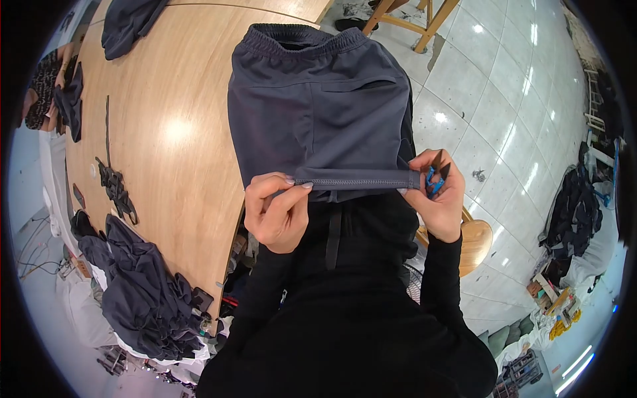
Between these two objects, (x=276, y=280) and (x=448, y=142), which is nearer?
(x=276, y=280)

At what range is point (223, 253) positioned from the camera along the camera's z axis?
46.7 cm

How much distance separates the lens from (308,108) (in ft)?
0.991

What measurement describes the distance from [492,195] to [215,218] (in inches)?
72.30

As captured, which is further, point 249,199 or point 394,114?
point 394,114

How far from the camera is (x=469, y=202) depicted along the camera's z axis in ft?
4.089

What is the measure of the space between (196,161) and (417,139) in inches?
45.30

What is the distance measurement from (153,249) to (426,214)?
74.7cm

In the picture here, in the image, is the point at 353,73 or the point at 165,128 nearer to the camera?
the point at 353,73

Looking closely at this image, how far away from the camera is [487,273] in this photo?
1.653m

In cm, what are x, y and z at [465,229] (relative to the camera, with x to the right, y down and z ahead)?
(52.0, 11.5, 59.4)

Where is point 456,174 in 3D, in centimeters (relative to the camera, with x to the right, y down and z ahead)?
(18.1, -3.1, 23.0)

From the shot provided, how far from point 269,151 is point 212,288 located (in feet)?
1.621

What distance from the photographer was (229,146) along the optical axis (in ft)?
1.165

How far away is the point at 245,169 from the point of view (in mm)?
367

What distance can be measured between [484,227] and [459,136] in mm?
720

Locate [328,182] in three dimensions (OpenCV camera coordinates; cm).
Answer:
(0.9, -1.9, 25.8)

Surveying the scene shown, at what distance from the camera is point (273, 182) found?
0.761ft

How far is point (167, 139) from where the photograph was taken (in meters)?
0.351

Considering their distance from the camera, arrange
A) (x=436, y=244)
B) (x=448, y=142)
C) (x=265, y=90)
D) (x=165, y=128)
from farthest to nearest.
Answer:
(x=448, y=142), (x=165, y=128), (x=436, y=244), (x=265, y=90)

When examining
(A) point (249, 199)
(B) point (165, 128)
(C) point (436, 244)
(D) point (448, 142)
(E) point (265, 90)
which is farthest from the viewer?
(D) point (448, 142)

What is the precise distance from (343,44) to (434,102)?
1027 millimetres

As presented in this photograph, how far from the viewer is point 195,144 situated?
1.158 ft
